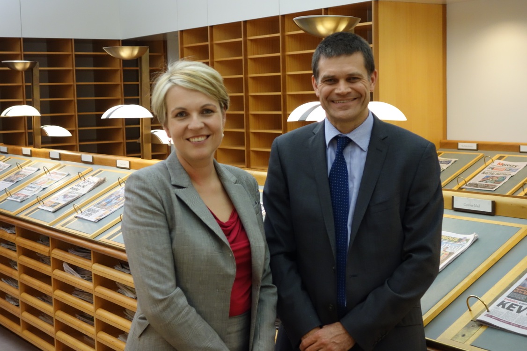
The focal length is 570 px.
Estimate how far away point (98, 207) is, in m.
3.553
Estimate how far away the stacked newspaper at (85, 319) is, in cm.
347.5
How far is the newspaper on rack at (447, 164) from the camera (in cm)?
574.2
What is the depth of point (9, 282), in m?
4.305
